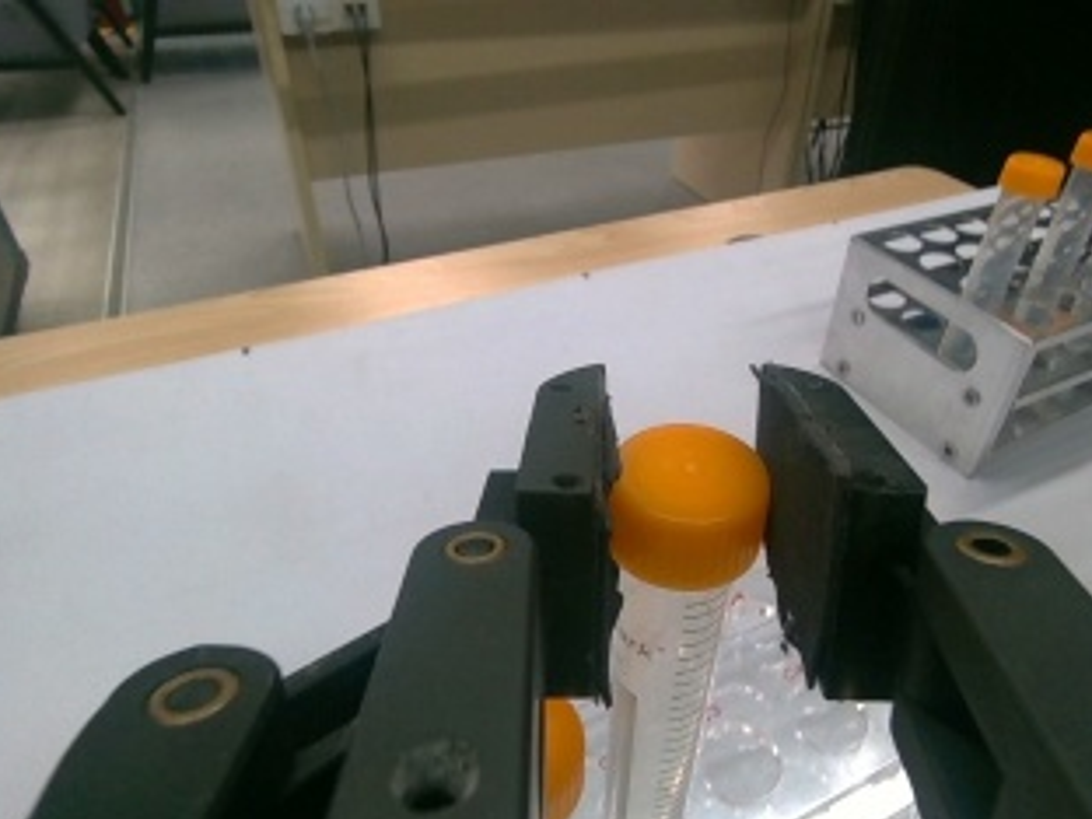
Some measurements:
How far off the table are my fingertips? Around 15.3 centimeters
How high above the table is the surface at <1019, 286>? Around 7.3 centimeters
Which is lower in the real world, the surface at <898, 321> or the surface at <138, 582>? The surface at <138, 582>
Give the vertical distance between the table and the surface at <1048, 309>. Around 7.3 centimeters
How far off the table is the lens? Around 22.3 centimeters
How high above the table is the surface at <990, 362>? Around 5.6 centimeters
